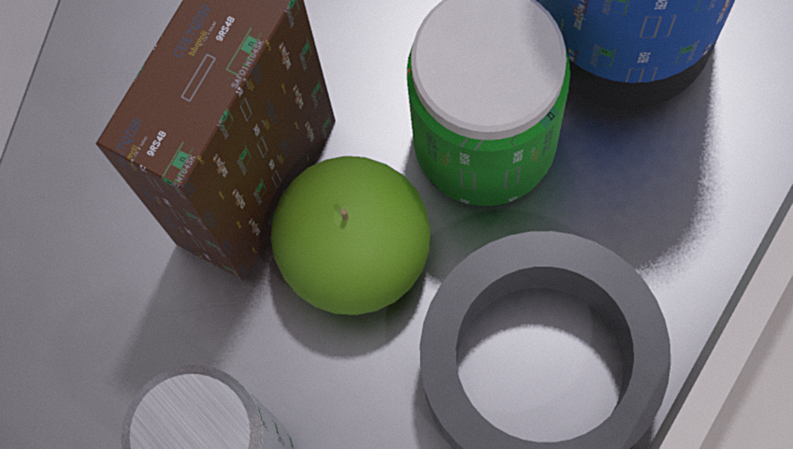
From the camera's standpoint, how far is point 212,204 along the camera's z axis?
620 millimetres

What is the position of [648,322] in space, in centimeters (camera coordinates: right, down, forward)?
(10.8, 4.2, 67.3)

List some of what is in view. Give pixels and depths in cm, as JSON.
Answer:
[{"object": "jar", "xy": [486, 97], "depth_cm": 62.8}]

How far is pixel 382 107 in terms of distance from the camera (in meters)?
0.75

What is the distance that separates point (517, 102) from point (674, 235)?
14.2 centimetres

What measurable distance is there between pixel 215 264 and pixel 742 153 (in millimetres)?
252

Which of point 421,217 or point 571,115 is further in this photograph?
point 571,115

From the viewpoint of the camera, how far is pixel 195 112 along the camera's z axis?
0.58 meters

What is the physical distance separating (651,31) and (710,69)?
0.375ft

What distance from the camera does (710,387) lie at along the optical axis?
638mm

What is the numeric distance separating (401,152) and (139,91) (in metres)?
0.19

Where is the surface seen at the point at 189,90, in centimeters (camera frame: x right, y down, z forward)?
(-7.6, -5.0, 58.0)

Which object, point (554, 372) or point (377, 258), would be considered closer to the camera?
point (377, 258)

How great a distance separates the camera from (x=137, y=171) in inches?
23.10

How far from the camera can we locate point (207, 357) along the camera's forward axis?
72.6cm

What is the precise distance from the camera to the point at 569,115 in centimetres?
74.6

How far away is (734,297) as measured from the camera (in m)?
0.69

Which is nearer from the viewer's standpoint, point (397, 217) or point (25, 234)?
point (397, 217)
